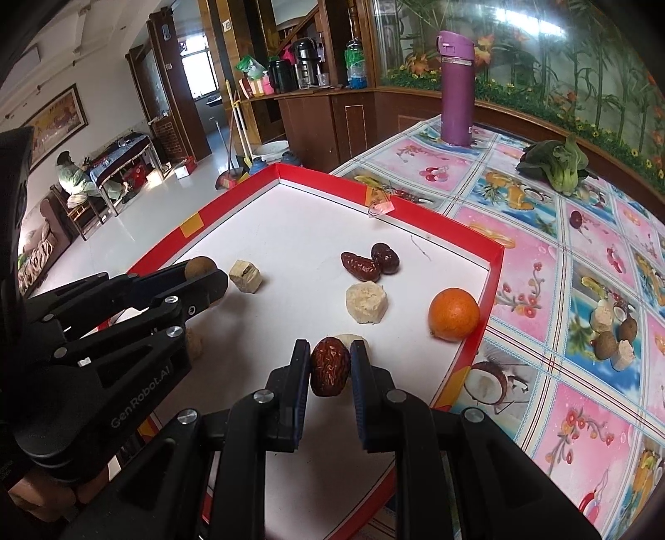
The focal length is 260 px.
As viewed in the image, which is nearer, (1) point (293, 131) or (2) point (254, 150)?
(1) point (293, 131)

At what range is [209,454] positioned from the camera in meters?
0.063

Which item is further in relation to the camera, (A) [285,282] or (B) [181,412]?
(A) [285,282]

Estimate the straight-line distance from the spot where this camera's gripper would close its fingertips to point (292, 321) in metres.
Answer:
0.051

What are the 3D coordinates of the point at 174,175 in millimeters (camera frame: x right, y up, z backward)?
(-2057, 1393, -2737)

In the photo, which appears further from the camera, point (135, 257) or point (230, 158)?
point (230, 158)

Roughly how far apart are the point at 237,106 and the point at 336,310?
2.012m

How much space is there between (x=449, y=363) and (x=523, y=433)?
74mm

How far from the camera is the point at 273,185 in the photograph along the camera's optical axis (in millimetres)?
289

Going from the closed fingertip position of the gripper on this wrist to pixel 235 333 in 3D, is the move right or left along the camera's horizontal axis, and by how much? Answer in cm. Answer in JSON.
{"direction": "left", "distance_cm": 6.7}

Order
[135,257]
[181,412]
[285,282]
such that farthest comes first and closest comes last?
1. [135,257]
2. [285,282]
3. [181,412]

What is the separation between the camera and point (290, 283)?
19.4cm

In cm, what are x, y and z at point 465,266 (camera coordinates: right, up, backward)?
(11.3, 1.2, -19.2)

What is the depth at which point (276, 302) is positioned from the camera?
184 mm

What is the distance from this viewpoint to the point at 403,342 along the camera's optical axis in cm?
15.6

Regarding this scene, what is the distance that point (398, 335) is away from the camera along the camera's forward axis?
159mm

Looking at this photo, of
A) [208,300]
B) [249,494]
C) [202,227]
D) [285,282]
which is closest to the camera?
[249,494]

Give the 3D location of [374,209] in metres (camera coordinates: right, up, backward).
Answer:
(0.039, 0.061, -0.211)

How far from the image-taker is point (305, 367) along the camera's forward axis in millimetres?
97

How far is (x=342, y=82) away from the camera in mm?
1143

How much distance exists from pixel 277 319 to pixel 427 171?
28.4 cm

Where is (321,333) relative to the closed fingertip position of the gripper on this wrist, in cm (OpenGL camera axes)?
(-0.6, 0.2, -3.5)

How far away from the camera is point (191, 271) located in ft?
0.466

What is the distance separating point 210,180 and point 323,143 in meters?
1.524

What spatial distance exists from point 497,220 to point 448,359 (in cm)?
17.8

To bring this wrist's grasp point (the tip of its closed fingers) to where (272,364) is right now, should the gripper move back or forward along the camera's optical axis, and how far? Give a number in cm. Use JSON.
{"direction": "forward", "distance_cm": 2.3}

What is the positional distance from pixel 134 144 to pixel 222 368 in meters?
3.679
